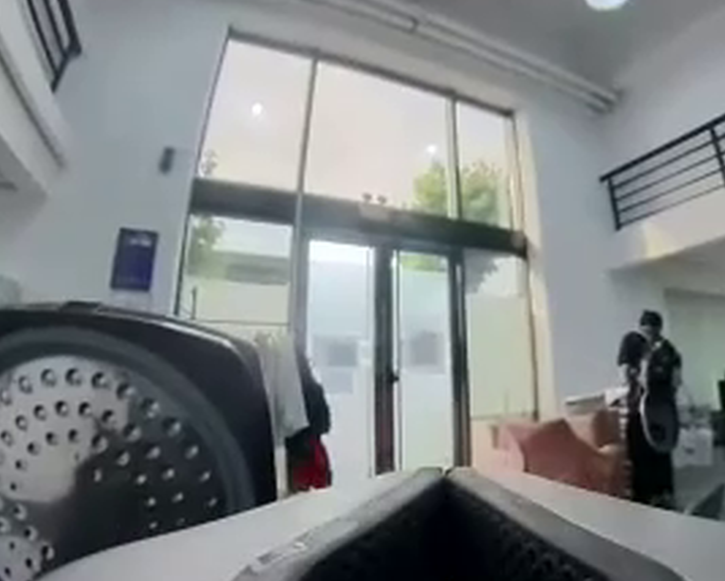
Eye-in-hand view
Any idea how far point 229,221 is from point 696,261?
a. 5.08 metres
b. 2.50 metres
a. 5.08 metres
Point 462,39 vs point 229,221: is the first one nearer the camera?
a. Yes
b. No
b. No
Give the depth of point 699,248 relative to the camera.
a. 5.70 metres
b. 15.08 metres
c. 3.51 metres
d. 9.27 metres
c. 3.51 metres
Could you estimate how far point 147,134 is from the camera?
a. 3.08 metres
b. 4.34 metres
a. 3.08 metres
